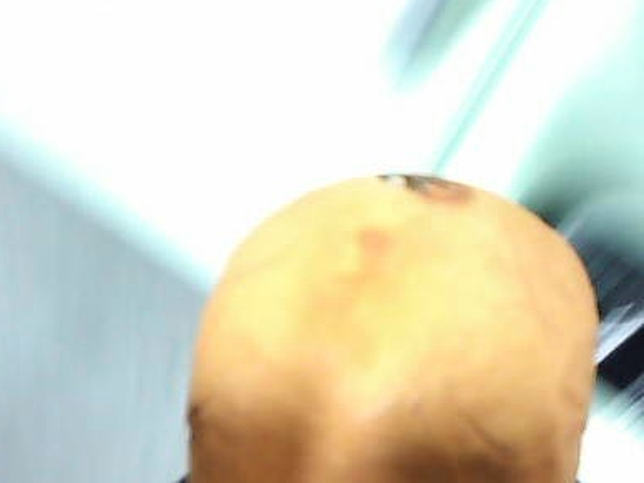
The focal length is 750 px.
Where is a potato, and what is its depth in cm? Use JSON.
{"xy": [389, 417], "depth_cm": 7.1}
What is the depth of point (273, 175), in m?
0.177
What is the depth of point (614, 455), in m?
0.212
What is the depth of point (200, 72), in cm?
17.4
